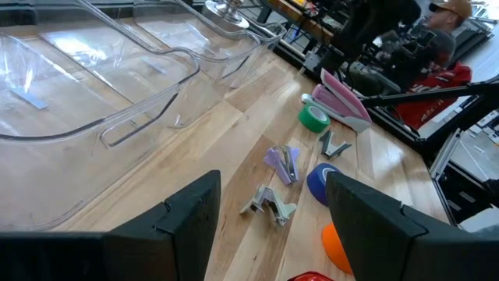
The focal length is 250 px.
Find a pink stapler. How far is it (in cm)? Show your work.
Pixel: (331, 97)
Edge pixels: (316, 87), (367, 128)
Span in the image = √((367 - 316)² + (128 - 87)²) = 65 px
Physical span ≈ 15.1 cm
Distance = focal length · physical span / span in the image = 250 · 15.1 / 65 = 58.1 cm
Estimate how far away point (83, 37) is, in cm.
35.0
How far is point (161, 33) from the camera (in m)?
0.471
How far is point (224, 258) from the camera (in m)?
0.224
